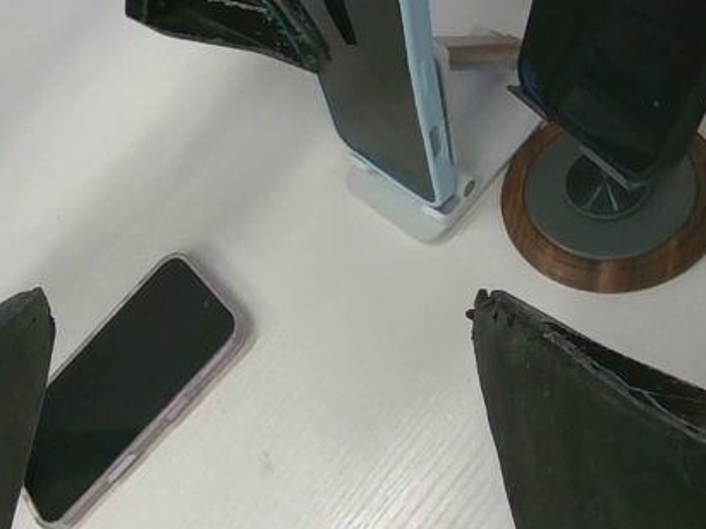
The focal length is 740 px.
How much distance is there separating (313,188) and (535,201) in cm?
12.1

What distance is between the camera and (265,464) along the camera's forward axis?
356 millimetres

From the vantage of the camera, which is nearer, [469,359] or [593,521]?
[593,521]

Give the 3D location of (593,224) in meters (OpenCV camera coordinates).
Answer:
(0.105, -0.018, 0.340)

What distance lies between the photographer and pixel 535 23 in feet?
0.935

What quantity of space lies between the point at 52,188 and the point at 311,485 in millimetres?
278

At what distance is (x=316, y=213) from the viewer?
15.89 inches

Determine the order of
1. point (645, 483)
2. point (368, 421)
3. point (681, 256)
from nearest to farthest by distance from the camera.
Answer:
point (645, 483) → point (681, 256) → point (368, 421)

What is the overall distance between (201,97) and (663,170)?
0.295 metres

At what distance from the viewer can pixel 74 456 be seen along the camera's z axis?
1.256 ft

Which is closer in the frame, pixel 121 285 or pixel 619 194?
pixel 619 194

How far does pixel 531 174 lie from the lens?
0.360 m

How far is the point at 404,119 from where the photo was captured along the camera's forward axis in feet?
1.015

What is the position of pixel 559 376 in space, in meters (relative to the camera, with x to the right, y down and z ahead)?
(0.029, 0.016, 0.110)

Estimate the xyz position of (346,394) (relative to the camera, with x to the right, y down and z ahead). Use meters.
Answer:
(-0.004, 0.061, 0.357)

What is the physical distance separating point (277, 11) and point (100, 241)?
0.725 ft

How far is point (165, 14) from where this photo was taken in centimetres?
30.0

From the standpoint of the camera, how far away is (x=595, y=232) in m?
0.339

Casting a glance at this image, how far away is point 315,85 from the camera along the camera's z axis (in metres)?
0.440

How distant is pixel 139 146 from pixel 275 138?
0.100 metres

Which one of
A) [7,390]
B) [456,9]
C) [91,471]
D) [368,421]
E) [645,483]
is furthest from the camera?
[456,9]

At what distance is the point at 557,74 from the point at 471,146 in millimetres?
101

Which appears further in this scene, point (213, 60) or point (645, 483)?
point (213, 60)
